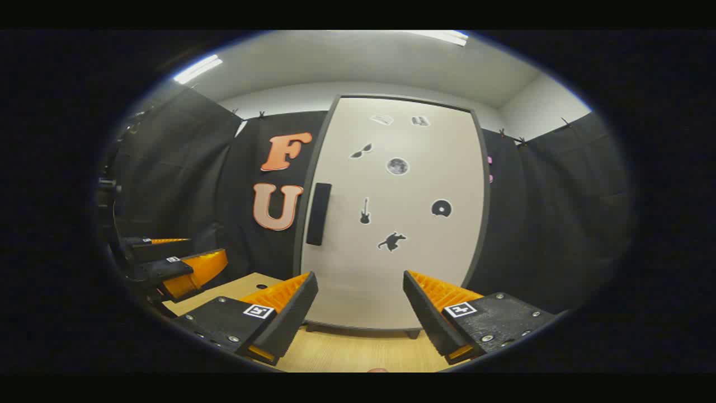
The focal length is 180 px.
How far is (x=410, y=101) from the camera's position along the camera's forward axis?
1.270 ft

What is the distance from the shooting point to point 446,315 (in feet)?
0.210

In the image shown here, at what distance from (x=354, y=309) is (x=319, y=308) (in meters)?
0.085

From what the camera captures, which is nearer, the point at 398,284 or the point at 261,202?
the point at 398,284

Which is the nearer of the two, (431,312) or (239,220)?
(431,312)

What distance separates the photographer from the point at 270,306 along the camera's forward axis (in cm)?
7.7

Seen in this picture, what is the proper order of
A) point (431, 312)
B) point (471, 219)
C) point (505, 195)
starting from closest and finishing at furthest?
point (431, 312) → point (471, 219) → point (505, 195)

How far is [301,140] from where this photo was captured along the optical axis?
3.263ft

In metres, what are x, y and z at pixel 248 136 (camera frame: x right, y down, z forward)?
(-0.796, -0.562, 1.007)

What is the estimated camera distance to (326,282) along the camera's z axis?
34.3 cm

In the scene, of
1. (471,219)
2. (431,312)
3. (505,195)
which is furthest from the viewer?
(505,195)

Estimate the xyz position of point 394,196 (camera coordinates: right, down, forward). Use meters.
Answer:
(0.070, -0.021, 0.345)

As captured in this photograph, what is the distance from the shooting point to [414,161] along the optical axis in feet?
1.153

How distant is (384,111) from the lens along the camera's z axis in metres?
0.384

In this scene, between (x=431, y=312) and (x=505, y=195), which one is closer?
(x=431, y=312)

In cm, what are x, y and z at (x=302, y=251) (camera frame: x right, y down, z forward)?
(-11.8, 10.6, 34.7)

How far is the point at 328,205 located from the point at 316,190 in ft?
0.133

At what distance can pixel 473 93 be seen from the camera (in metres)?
1.410

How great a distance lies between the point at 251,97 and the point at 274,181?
159.0 cm

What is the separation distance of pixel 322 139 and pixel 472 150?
0.355 metres

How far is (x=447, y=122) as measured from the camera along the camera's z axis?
1.183 feet

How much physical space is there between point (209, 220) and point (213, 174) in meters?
0.349

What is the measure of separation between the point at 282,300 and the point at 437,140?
1.384 feet
